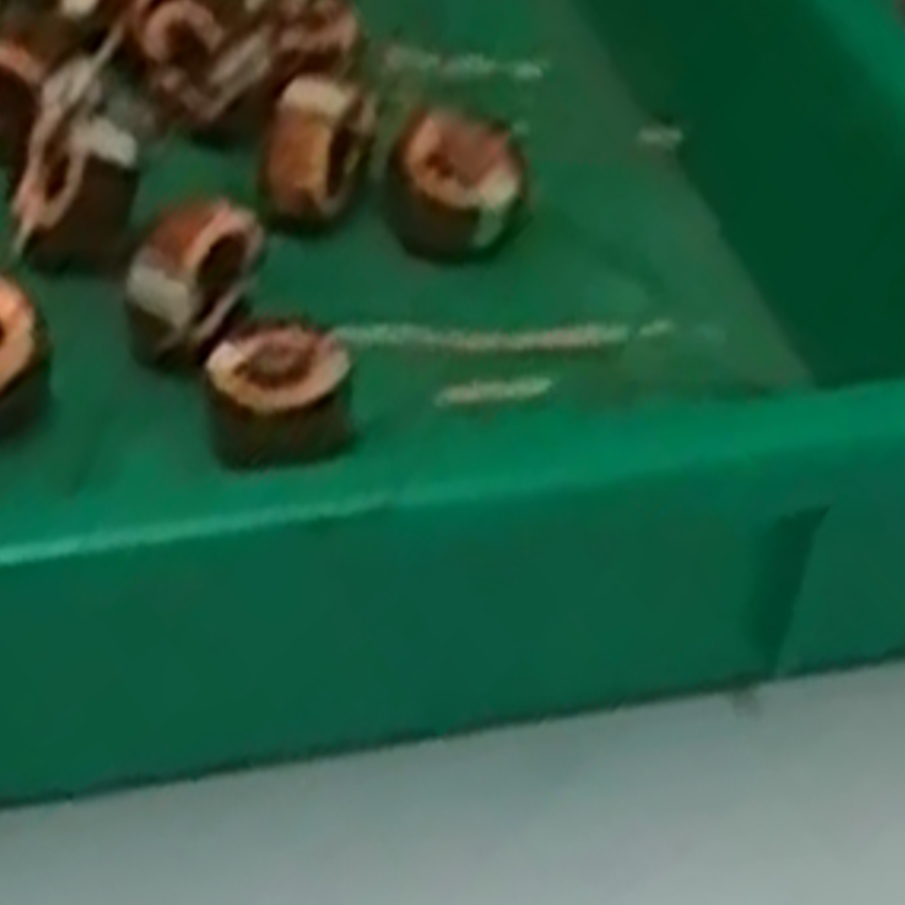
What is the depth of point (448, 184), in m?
0.432
